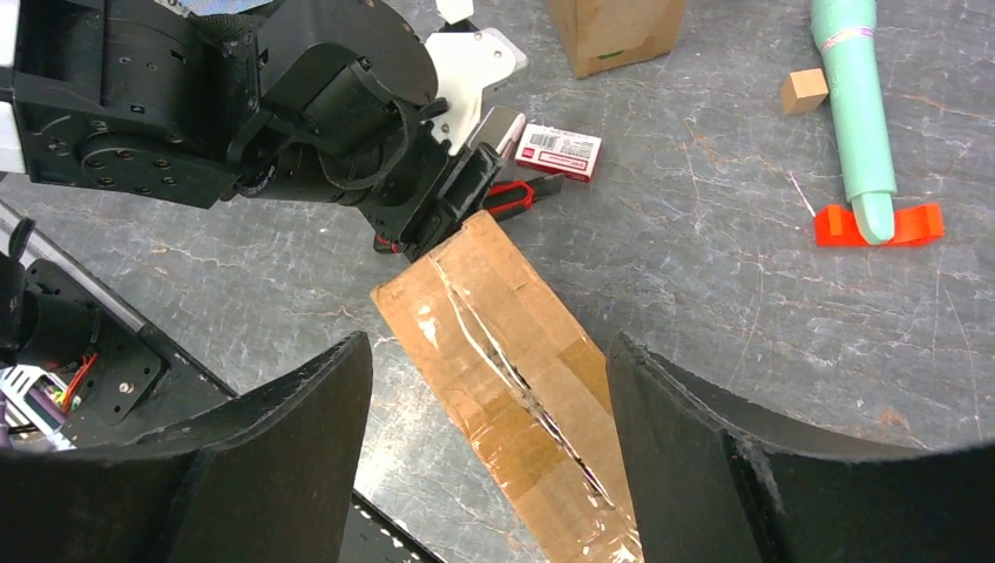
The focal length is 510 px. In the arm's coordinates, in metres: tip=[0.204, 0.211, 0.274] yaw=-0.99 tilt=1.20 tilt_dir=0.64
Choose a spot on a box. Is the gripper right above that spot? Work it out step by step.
Box: pixel (502, 351)
Going straight down, the gripper lands at: (524, 380)
Gap right in the image ≈ -0.010 m
Gap up in the image ≈ 0.014 m
Image right, in the arm's axes = (cos(yaw), sin(yaw)) = (cos(-0.99), sin(-0.99)) = (0.549, -0.836)
Image up, in the arm's axes = (-sin(yaw), cos(yaw)) = (0.836, 0.549)
Move = gap right * image right + gap up * image up = -0.010 * (0.549, -0.836) + 0.014 * (0.836, 0.549) = (0.006, 0.016) m
Target = tip + move = (0.204, 0.211) + (0.006, 0.016) = (0.210, 0.227) m
Distance to move = sqrt(0.006^2 + 0.016^2) = 0.017 m
Lined up (within 0.02 m)? 0.017 < 0.02, so yes
